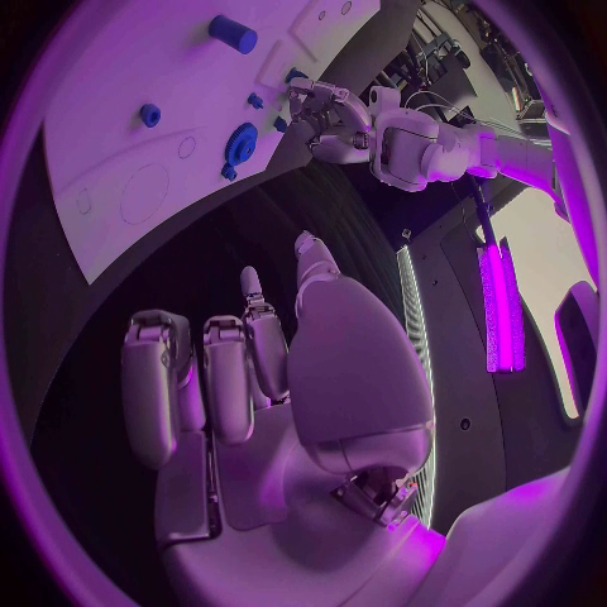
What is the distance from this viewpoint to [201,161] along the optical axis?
172 mm

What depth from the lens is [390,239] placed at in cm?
266.2

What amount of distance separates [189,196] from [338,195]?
177.6 cm

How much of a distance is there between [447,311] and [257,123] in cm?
205.6

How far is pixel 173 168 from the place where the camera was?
13.9cm

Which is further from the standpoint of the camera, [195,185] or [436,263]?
[436,263]

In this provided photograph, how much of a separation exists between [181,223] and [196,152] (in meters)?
0.122

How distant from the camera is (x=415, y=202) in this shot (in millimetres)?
2264

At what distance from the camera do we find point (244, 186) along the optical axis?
363 mm

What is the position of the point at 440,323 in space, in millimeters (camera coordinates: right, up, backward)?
(1496, -169, -1425)

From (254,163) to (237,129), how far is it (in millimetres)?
132

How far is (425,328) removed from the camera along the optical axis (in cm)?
157.1

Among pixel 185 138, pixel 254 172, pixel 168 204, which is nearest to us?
pixel 185 138

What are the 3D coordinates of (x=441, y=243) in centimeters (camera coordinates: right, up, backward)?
(208.2, 69.5, -190.4)

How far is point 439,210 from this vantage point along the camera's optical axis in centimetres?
214.1

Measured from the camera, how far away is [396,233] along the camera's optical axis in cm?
258.6

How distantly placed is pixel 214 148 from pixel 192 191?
6.0cm

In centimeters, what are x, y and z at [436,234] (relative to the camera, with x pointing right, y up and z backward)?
(217.3, 86.3, -207.9)

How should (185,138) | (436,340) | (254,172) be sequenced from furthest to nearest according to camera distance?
(436,340), (254,172), (185,138)

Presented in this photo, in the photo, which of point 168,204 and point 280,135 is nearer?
point 168,204

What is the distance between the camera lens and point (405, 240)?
2580 mm

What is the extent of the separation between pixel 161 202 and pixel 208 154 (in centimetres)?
7.8

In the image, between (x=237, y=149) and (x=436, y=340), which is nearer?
(x=237, y=149)
